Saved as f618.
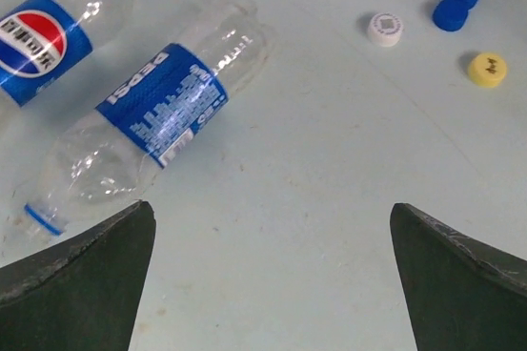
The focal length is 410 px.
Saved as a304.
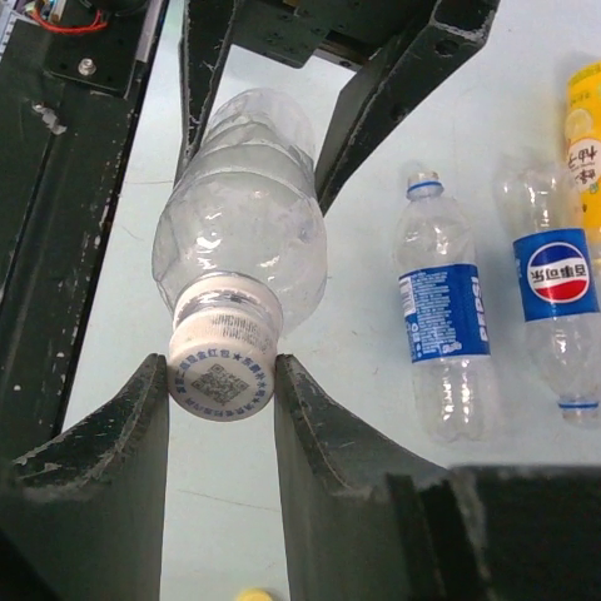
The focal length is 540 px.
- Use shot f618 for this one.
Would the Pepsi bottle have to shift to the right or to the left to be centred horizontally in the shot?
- Right
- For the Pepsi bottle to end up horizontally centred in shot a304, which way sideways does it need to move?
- Left
